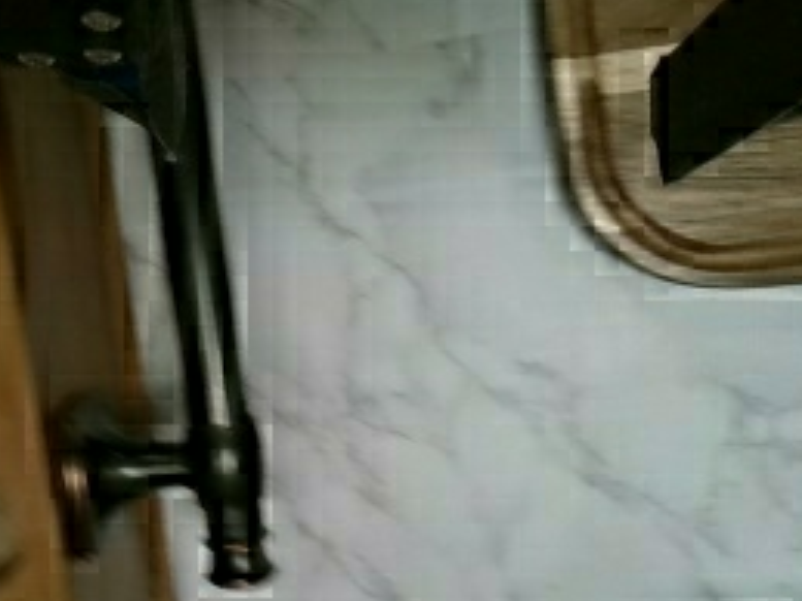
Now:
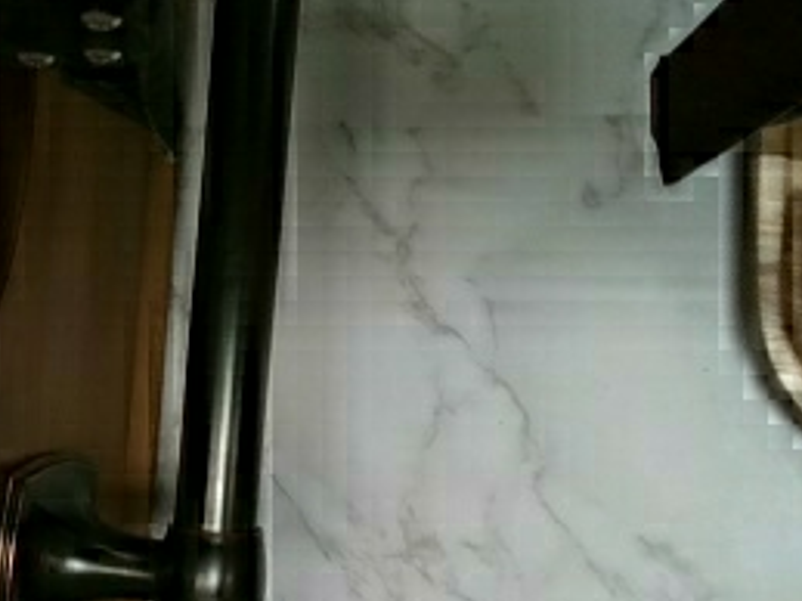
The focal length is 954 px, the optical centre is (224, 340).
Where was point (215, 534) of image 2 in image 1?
[224, 426]
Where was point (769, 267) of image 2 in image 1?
[575, 144]
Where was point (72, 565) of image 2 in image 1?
[126, 472]
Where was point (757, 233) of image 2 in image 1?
[561, 119]
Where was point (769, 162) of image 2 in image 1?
[562, 63]
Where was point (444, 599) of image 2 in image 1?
[385, 439]
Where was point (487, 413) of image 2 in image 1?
[391, 292]
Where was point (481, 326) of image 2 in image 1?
[374, 226]
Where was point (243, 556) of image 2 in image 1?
[246, 438]
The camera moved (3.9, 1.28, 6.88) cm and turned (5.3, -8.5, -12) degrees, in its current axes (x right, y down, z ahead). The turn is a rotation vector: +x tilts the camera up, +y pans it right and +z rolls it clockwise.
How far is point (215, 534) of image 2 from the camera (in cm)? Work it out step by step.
Same point in image 1: (224, 426)
Lens distortion: small
With the camera's turn undone = (224, 426) rotated by (-5.3, 8.5, 12) degrees = (339, 530)
Parallax in x = 339 - 215 = 124 px
Pixels from centre = 339 - 224 = 115 px
Depth = (focal length * move right - pixels from centre * move ahead) / parallax = (954 * 3.9 - 115 * 6.88) / 124 = (3720.6 - 791.2) / 124 = 2929.4 / 124 = 23.6 cm
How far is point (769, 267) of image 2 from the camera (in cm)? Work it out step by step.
Same point in image 1: (575, 144)
Lens distortion: small
With the camera's turn undone = (575, 144) rotated by (-5.3, 8.5, 12) degrees = (767, 320)
Parallax in y = 320 - 267 = 53 px
Pixels from centre = 320 - 340 = -20 px
Depth = (focal length * move down - pixels from centre * move ahead) / parallax = (954 * 1.28 - (-20) * 6.88) / 53 = (1221.12 - (-137.6)) / 53 = 1358.72 / 53 = 25.6 cm
